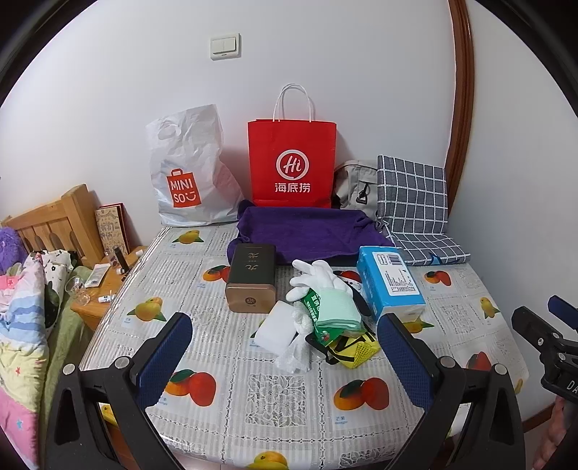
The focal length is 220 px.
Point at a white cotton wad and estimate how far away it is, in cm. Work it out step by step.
Location: (275, 333)
Opposite edges: (265, 318), (293, 338)
Apparent size = sqrt((293 - 265)^2 + (338 - 318)^2) = 34 px
Physical size: about 5.0 cm
Distance = focal length * physical size / apparent size = 220 * 5.0 / 34 = 32.4 cm
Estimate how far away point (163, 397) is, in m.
0.231
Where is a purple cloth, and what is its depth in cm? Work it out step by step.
Location: (306, 234)
Opposite edges: (238, 231), (383, 236)
Apparent size = sqrt((383 - 238)^2 + (236 - 231)^2) = 145 px
Physical size: about 35.3 cm
Distance = focal length * physical size / apparent size = 220 * 35.3 / 145 = 53.6 cm
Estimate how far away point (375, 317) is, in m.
0.342
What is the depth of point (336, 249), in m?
0.512
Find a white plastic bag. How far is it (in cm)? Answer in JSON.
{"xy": [197, 189], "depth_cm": 49.8}
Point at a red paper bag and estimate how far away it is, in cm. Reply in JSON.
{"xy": [292, 156], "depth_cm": 53.7}
